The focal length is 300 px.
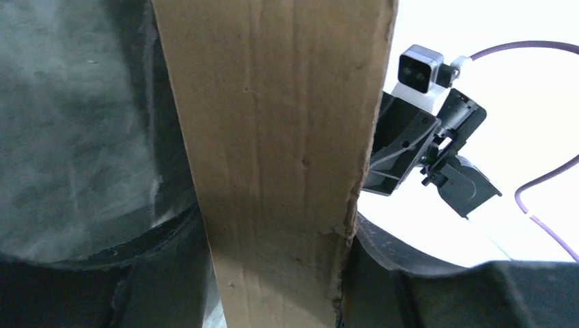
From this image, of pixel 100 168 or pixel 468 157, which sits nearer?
pixel 100 168

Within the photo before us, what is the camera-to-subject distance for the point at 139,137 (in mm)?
124

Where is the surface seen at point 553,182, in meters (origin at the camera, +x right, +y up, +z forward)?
(0.556, -0.035, 0.612)

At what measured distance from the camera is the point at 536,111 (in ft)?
1.96

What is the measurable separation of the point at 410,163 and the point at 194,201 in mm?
242

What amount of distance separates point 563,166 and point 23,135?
81.8cm

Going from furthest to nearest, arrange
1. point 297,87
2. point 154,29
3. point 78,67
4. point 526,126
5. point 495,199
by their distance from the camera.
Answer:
point 526,126 > point 495,199 > point 154,29 > point 78,67 > point 297,87

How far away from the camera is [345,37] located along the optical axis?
64 millimetres

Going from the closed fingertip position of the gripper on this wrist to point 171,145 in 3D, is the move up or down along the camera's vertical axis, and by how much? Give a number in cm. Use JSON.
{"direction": "up", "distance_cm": 2.8}

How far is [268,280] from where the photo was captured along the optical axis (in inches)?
4.62

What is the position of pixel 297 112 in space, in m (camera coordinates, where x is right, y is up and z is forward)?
(0.002, 0.014, 0.077)

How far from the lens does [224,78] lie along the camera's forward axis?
0.08 m

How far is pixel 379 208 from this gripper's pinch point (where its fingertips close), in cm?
67.4

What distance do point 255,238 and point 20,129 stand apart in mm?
78

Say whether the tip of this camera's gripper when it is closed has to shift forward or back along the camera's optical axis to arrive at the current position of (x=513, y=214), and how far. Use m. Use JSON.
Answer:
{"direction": "forward", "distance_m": 0.229}

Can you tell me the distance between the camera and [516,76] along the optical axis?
1.959ft

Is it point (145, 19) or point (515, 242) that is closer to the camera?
point (145, 19)

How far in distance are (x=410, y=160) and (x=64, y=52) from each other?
0.31 meters

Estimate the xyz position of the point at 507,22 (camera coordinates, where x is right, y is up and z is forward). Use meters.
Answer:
(0.439, 0.288, 0.584)

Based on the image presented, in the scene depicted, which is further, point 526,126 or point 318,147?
point 526,126

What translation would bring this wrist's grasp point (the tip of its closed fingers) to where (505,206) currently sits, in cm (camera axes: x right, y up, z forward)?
(28.7, -3.5, 22.8)

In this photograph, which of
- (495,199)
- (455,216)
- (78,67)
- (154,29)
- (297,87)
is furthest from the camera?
(455,216)

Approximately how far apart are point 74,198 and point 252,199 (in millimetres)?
63

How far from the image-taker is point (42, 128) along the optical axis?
0.09m

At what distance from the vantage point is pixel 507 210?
378 mm

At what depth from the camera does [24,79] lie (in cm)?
8.2

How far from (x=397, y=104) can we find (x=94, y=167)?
31.7 cm
